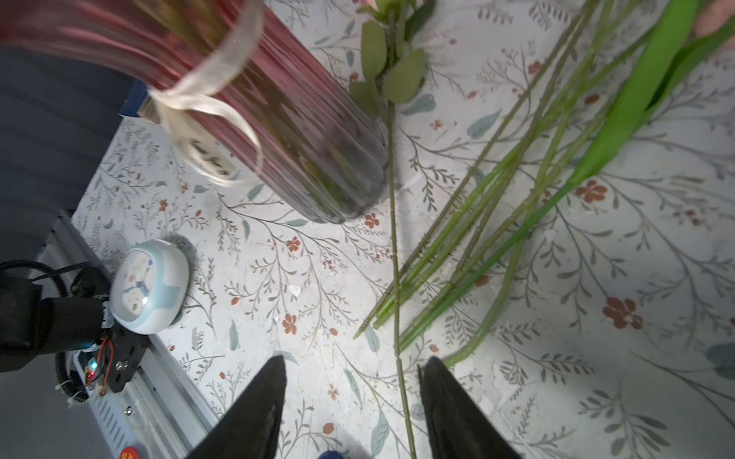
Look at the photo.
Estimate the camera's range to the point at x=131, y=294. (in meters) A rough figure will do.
0.30
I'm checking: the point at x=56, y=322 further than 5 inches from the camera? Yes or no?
yes
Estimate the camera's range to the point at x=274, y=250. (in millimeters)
276
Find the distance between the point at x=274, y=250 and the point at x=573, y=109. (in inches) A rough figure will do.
11
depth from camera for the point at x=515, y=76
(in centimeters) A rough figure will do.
22
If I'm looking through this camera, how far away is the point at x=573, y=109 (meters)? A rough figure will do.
0.20
